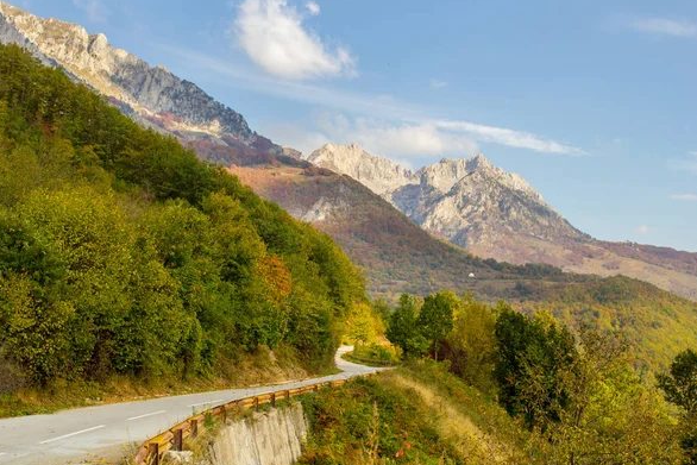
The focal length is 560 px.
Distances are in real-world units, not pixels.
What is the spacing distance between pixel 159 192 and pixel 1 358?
165 ft

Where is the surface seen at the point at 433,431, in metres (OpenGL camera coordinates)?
(4.53, -10.59, -29.79)

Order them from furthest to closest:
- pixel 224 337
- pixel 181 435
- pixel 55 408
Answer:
pixel 224 337 > pixel 55 408 > pixel 181 435

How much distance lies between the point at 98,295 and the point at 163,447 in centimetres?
1608

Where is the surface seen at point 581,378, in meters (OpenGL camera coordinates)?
(8.24, -5.19, -19.81)

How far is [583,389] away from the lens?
1972 cm

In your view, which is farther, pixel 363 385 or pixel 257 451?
pixel 363 385

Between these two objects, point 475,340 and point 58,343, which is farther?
point 475,340

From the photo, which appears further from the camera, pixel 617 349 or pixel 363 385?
pixel 363 385

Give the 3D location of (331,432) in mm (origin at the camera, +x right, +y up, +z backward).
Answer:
(-723, -8377, -23426)

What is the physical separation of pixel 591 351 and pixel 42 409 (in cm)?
2051

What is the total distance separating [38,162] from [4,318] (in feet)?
105

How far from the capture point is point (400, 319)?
76837 millimetres

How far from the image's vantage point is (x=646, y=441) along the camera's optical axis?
17.8 m

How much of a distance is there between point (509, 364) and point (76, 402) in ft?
168

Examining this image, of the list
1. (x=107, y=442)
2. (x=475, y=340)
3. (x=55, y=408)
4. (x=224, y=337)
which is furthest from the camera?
(x=475, y=340)

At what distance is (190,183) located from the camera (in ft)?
231

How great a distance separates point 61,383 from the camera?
79.6 ft

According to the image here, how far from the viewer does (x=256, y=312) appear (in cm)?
4348

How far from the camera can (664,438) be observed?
735 inches

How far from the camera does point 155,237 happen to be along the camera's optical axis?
3437cm

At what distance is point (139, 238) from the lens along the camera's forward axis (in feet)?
107

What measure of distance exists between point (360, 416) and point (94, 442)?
45.5ft
